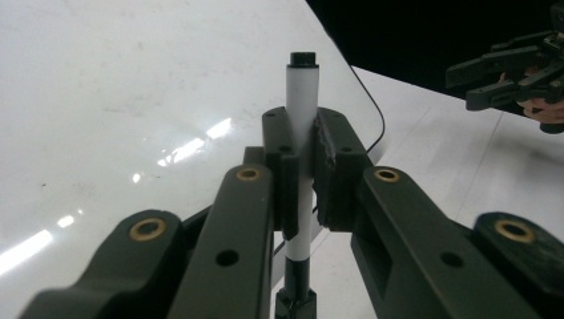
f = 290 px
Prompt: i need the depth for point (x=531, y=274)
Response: 5.0 centimeters

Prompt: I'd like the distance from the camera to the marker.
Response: 10.0 centimeters

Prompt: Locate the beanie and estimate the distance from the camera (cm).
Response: Not found

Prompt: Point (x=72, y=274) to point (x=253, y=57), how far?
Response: 21.9 centimeters

